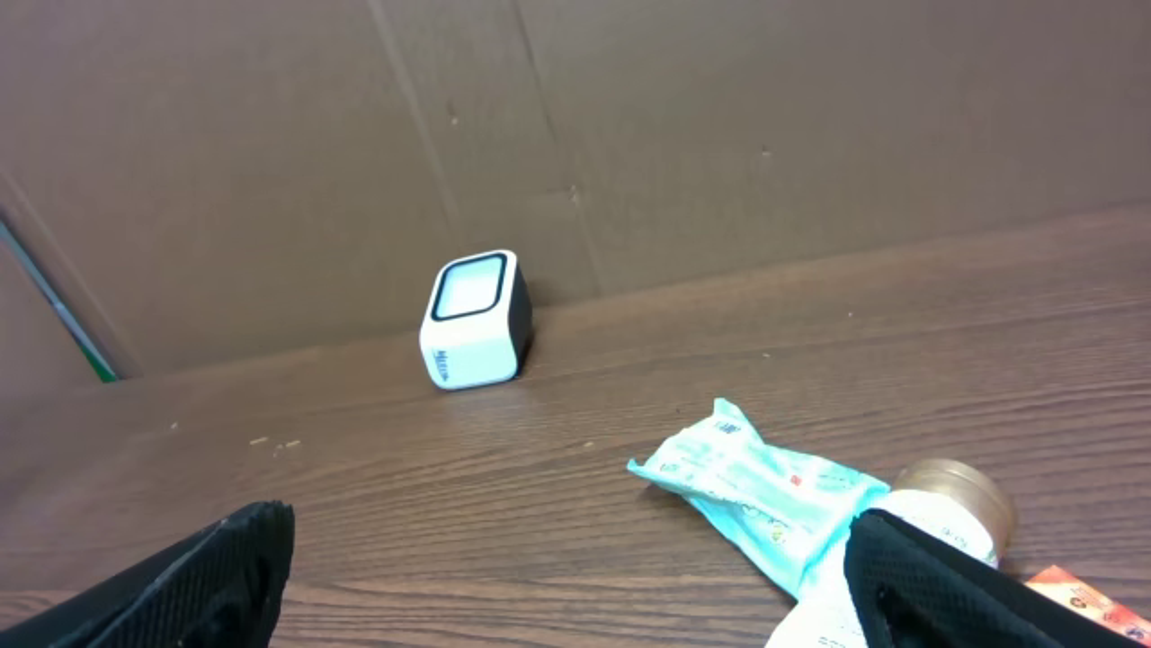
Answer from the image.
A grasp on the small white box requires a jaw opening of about 108 millimeters.
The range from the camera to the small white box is 530 millimeters.
